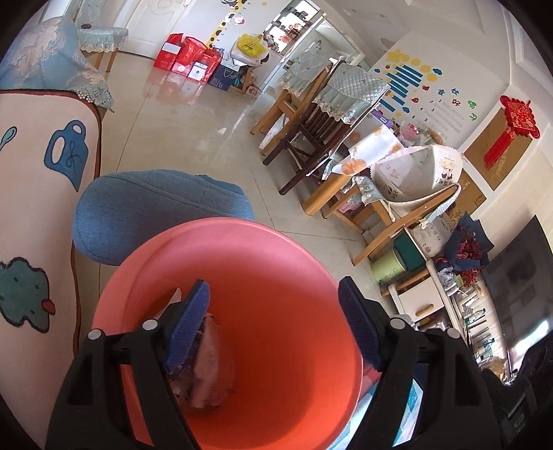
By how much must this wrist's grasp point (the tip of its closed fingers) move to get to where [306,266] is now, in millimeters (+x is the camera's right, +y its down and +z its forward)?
(35, 8, 89)

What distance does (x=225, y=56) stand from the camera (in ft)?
6.976

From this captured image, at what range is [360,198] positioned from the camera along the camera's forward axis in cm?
141.7

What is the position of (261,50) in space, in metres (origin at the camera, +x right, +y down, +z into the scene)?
(-0.155, -2.328, 2.092)

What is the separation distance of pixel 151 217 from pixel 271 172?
1374 millimetres

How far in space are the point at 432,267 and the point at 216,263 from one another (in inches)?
57.82

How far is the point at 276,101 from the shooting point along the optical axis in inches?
64.47

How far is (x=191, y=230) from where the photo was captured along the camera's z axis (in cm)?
15.5

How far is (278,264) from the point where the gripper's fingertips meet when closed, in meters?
0.092

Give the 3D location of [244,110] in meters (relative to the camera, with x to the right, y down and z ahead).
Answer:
(-0.328, -1.341, 2.188)

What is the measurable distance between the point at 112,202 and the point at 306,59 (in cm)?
170.9

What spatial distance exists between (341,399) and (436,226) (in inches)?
62.81

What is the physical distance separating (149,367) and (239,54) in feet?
10.096

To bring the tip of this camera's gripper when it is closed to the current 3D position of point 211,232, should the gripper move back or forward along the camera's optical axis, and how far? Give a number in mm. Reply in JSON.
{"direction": "forward", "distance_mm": 46}

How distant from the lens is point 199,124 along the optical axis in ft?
4.599

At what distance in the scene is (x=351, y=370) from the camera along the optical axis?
161mm

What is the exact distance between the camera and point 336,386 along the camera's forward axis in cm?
15.8

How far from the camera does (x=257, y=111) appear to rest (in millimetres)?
2380

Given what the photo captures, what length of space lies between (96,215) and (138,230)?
0.051m

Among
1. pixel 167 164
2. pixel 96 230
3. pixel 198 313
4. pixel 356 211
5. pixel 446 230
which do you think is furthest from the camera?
pixel 356 211

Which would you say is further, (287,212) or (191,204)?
(287,212)

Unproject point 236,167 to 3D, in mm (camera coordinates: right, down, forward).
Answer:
(-232, -366, 1287)

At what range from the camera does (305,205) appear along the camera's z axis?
142.5cm

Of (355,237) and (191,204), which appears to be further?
(355,237)

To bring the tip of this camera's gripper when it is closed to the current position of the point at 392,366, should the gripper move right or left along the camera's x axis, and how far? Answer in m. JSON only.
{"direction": "right", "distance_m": 0.039}

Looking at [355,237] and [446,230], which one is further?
[355,237]

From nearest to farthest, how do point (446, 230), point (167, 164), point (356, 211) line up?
point (167, 164) → point (446, 230) → point (356, 211)
